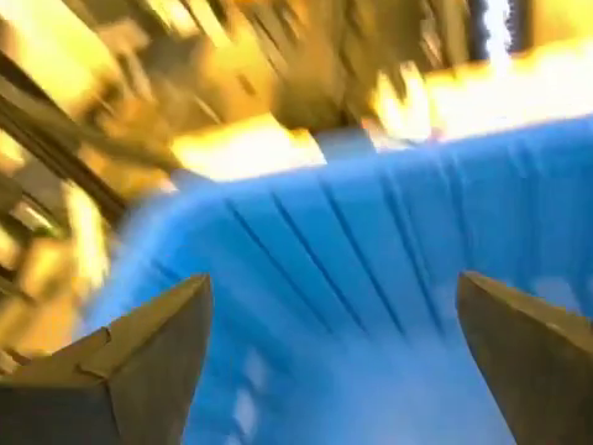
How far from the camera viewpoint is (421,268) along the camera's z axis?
258 mm

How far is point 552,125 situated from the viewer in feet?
0.56

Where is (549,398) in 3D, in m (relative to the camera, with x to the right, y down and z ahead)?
(0.047, 0.033, 0.073)

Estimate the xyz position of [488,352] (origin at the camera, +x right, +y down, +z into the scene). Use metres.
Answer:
(0.045, 0.030, 0.092)

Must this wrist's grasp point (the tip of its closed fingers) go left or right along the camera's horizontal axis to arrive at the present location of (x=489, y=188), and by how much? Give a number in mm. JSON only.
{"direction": "right", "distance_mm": 82}

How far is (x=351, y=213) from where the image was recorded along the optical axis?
22.9cm

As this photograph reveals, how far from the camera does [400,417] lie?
30.1 cm

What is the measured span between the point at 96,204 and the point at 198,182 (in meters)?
0.36

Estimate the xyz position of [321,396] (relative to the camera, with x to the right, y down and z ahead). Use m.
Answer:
(0.021, 0.143, 0.333)

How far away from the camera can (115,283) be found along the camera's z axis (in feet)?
0.75

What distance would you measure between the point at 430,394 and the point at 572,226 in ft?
0.54

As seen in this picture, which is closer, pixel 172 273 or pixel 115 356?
pixel 115 356

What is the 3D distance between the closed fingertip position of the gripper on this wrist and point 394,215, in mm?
124

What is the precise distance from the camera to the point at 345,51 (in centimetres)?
36.4

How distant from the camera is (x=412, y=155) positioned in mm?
194

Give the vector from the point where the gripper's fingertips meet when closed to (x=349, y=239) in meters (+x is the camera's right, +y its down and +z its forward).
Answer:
(0.019, -0.008, 0.138)

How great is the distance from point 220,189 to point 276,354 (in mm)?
152

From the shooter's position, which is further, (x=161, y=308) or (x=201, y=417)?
(x=201, y=417)

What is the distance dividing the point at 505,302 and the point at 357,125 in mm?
326

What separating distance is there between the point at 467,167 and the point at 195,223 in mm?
163

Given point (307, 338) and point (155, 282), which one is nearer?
point (155, 282)

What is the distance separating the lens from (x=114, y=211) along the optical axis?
0.57m

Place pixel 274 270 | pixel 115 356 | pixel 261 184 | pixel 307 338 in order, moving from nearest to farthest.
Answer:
pixel 115 356 < pixel 261 184 < pixel 274 270 < pixel 307 338

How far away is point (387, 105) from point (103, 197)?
392 millimetres

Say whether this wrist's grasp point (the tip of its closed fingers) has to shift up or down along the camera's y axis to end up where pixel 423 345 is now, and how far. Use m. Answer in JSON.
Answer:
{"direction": "down", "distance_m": 0.081}

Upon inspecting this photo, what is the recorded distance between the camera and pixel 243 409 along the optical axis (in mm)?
295

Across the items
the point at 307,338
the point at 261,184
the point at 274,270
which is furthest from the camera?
the point at 307,338
